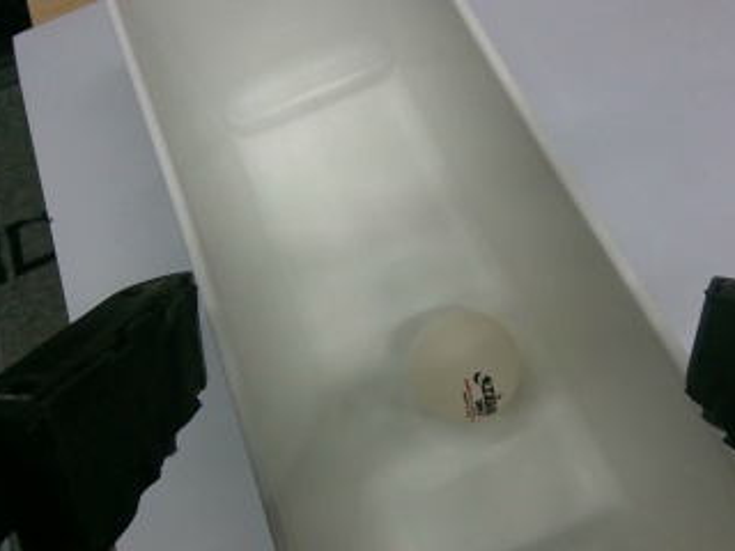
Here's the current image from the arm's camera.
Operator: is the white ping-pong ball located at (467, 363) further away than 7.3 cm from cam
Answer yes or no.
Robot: yes
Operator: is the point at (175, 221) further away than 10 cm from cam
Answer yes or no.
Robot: yes
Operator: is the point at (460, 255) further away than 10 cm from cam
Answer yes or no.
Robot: yes
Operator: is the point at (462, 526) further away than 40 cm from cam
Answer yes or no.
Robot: no
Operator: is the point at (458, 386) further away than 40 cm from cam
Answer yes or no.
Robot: no
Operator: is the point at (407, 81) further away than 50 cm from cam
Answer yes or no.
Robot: no
